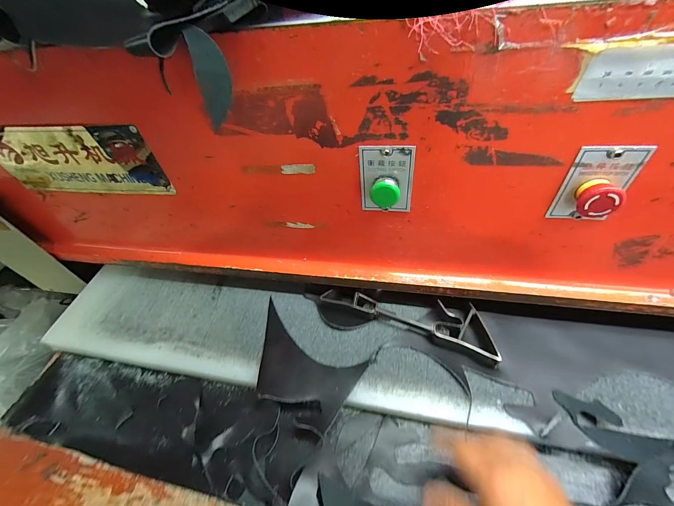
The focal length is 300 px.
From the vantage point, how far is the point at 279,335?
0.50 meters

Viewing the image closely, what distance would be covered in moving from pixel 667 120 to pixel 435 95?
19.4 cm

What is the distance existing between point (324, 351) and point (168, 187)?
1.104 ft

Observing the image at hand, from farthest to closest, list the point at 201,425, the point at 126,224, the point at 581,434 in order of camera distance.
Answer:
the point at 126,224, the point at 201,425, the point at 581,434

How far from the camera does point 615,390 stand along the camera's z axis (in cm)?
40.1

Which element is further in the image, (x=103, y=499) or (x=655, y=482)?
(x=103, y=499)

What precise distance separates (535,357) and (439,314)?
0.468 ft

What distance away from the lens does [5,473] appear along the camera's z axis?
41.0cm

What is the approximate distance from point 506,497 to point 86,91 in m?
0.57

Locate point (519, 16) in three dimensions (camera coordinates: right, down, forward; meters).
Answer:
(0.135, -0.175, 0.224)

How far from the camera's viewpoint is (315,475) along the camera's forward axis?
15.34 inches

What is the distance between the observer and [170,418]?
462mm

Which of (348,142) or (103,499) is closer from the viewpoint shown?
(348,142)

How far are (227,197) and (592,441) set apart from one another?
56.0 cm

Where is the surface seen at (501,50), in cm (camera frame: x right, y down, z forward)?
(13.0, -16.1, 24.1)

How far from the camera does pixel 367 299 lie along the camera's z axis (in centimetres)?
49.6

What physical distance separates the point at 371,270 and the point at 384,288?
4.1cm

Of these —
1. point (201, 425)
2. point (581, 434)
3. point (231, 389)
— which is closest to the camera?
point (581, 434)

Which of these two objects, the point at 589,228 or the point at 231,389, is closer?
the point at 589,228

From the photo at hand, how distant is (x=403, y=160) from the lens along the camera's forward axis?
13.01 inches

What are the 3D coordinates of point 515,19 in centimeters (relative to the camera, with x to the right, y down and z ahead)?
(13.3, -17.4, 22.6)

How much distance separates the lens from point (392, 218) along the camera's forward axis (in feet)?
1.31

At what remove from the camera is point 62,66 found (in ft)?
1.06
